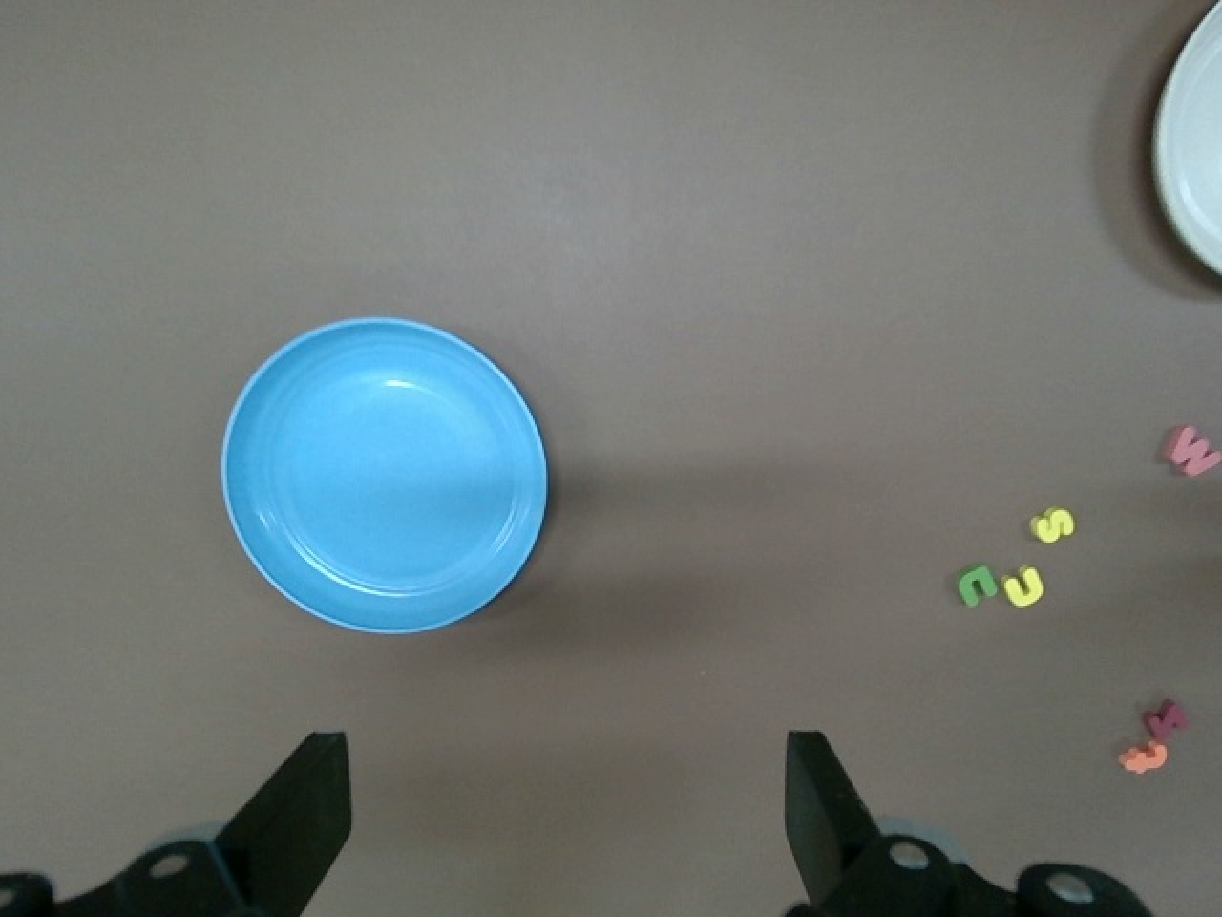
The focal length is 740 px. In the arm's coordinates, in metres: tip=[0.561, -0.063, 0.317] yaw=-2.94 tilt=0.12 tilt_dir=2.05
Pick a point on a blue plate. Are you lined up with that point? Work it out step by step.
Blue plate: pixel (384, 467)
Going straight down, the gripper lands at: (584, 463)
Offset right in the image ≈ -0.127 m
Offset up in the image ≈ 0.002 m
Image right, in the arm's axes = (cos(yaw), sin(yaw)) = (cos(-2.94), sin(-2.94)) = (-0.980, -0.200)
Image up, in the arm's axes = (-sin(yaw), cos(yaw)) = (0.200, -0.980)
Move = offset right * image right + offset up * image up = -0.127 * (-0.980, -0.200) + 0.002 * (0.200, -0.980) = (0.125, 0.023) m
Goal = tip + move = (0.561, -0.063) + (0.125, 0.023) = (0.686, -0.040) m
Distance to move = sqrt(0.125^2 + 0.023^2) = 0.127 m
Lined up (within 0.02 m)? 0.127 >= 0.02, so no
